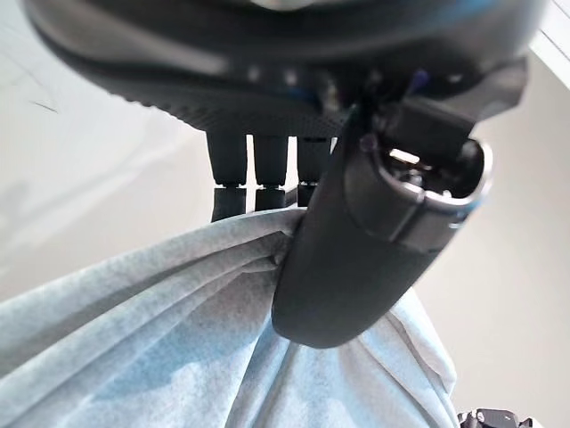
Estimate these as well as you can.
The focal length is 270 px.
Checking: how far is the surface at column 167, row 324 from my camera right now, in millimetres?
92
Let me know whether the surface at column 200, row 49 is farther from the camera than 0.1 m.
no
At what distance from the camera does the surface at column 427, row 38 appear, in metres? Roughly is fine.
0.04
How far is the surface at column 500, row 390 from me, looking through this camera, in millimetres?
550
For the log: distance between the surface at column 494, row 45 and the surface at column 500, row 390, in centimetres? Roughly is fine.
74
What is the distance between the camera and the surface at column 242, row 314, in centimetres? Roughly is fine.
10
